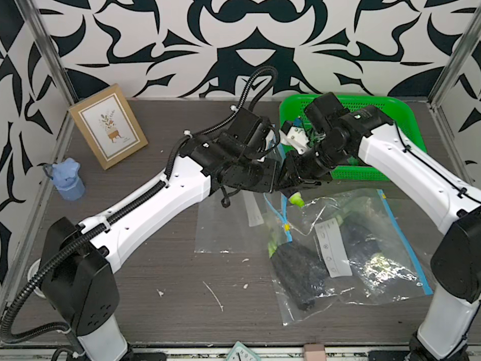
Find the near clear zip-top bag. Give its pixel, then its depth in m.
(345, 247), 0.846 m
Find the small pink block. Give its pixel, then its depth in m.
(315, 356), 0.762 m
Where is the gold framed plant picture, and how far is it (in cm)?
(106, 120), 103.5 cm
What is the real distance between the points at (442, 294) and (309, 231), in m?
0.38
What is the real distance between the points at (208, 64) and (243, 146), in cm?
61.2
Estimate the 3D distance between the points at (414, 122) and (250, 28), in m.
0.52
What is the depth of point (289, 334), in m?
0.81
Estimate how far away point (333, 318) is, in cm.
82.4
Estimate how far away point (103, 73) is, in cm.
118.8
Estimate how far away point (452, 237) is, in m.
0.48
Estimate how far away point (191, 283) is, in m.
0.87
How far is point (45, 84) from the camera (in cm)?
112.7
